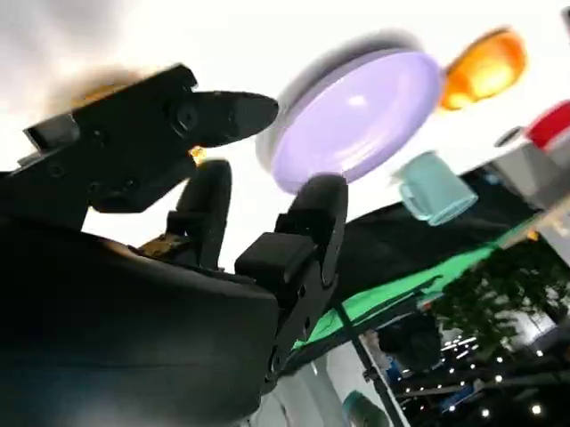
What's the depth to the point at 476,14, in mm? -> Approximately 318mm.
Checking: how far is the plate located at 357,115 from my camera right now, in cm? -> Approximately 36.4cm.
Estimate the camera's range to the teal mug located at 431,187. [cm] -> Approximately 52.7cm.
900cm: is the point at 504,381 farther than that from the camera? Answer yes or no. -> No.
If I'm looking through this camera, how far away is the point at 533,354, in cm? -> Approximately 384.2cm.
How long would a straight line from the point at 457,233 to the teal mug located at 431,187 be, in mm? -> Approximately 585mm.
